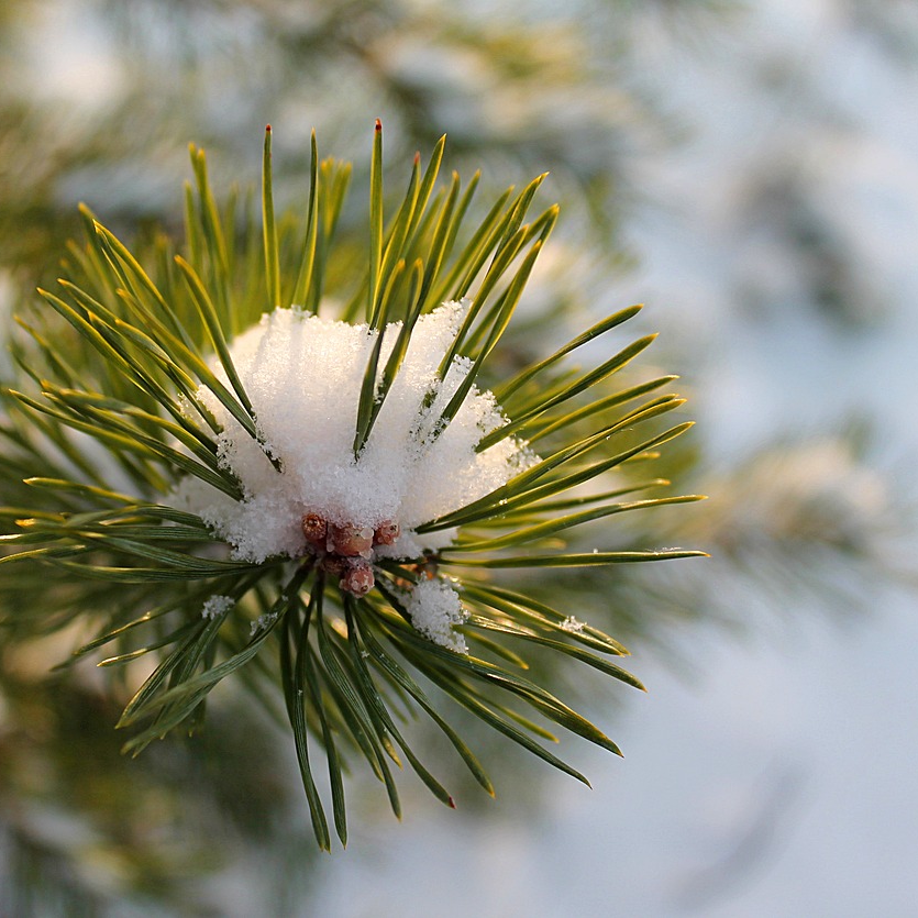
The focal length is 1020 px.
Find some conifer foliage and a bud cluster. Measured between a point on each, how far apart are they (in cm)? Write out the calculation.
Conifer foliage: at (334, 465), depth ≈ 10.8 cm
Bud cluster: at (347, 550), depth ≈ 10.8 cm
Gap in the image plane ≈ 0.9 cm
Depth gap = 10.8 − 10.8 = 0.0 cm
Straight-line distance = √(gap in the image plane² + depth gap²) = √(0.9² + 0.0²) = 0.9 cm
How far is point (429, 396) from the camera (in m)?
0.11
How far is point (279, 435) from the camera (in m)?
0.11
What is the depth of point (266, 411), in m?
0.11
